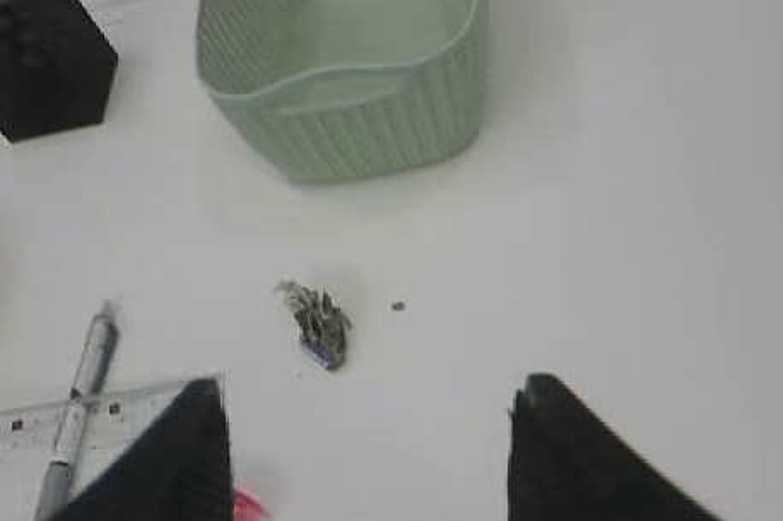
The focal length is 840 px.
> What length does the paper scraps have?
That's around 1.7 inches.
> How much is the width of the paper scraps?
0.9 inches wide.
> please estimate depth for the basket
I'd say 16.7 inches.
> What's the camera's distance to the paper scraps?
Maybe 16.2 inches.
